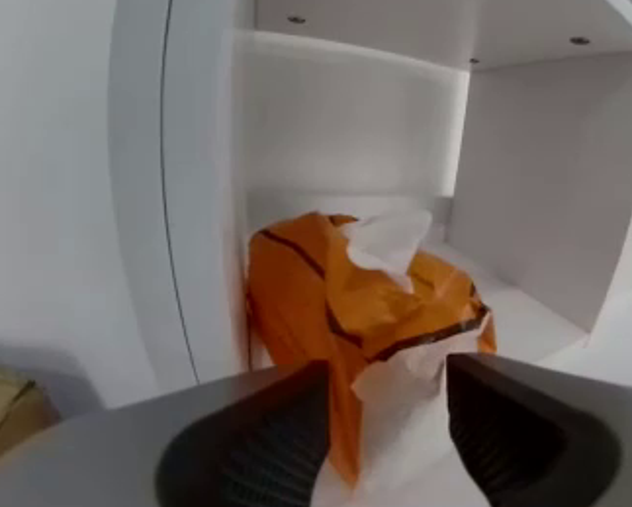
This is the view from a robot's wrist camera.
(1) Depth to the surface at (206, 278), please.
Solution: approximately 9.0 cm
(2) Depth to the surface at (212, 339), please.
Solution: approximately 9.9 cm
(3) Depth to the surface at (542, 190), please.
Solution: approximately 21.7 cm
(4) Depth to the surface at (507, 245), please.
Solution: approximately 26.8 cm
